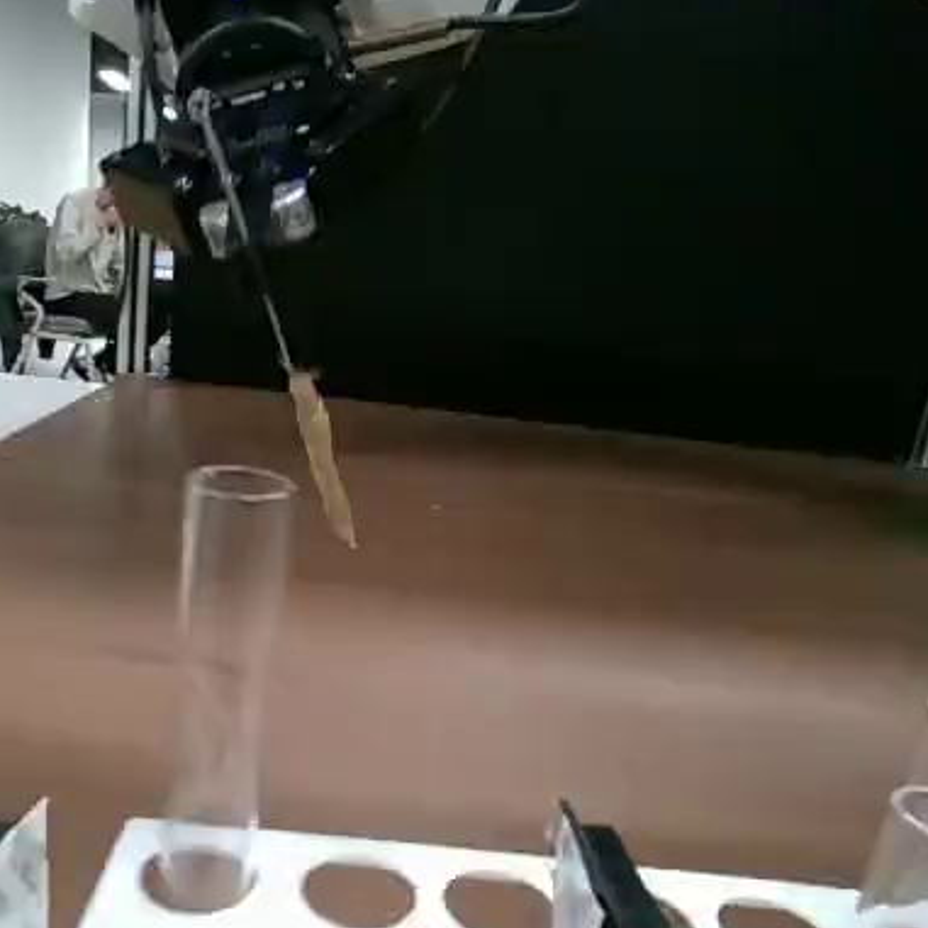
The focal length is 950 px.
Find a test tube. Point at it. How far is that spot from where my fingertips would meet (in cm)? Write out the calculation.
Where the fingertips would meet: pixel (302, 839), depth: about 15.6 cm
Test tube: pixel (237, 505), depth: about 17.2 cm
Forward = object depth - fingertip depth = 17.2 - 15.6 = 1.6 cm
Right of the fingertips: about -1.3 cm
Down from the fingertips: about -5.6 cm
Straight-line distance = sqrt(forward^2 + right^2 + down^2) = sqrt(1.6^2 + (-1.3)^2 + (-5.6)^2) = 6.0 cm
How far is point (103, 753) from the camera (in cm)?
40.2
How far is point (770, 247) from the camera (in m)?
1.289
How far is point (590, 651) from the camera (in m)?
0.567
